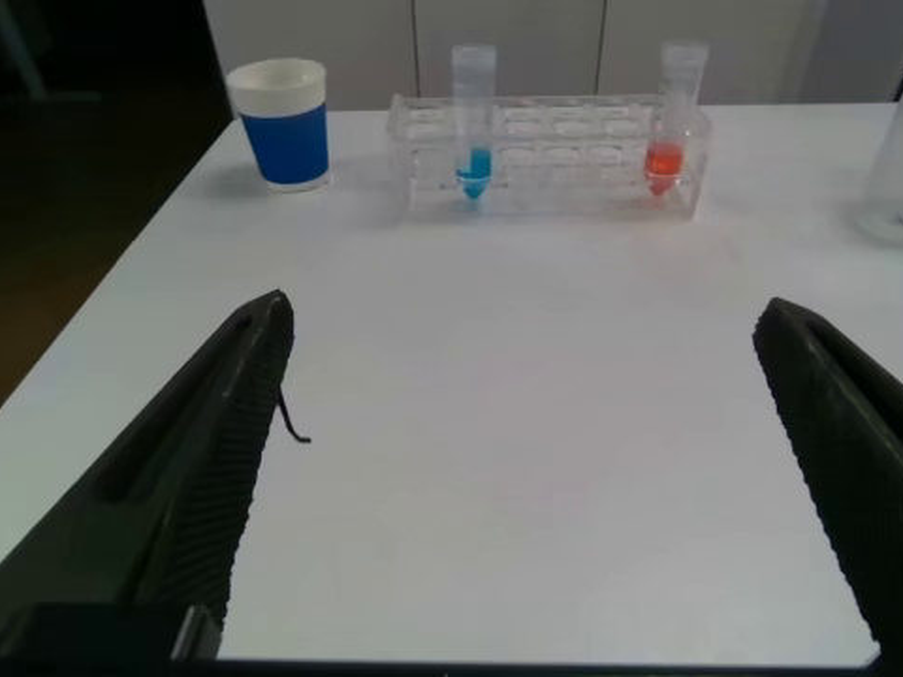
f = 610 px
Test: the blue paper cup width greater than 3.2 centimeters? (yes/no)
Yes
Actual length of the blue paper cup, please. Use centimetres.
Around 10.7 centimeters
